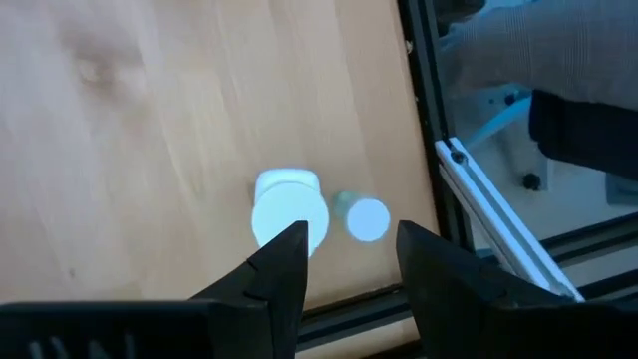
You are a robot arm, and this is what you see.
**Question:** Sideways, where's the white-capped round white plastic bottle near 289,198 compared to the fingertips (m)?
**Answer:** 0.03 metres to the left.

**Question:** how far do the fingers have to go forward to get to the white-capped round white plastic bottle near 289,198
Give it in m.
**Answer:** Roughly 0.05 metres.

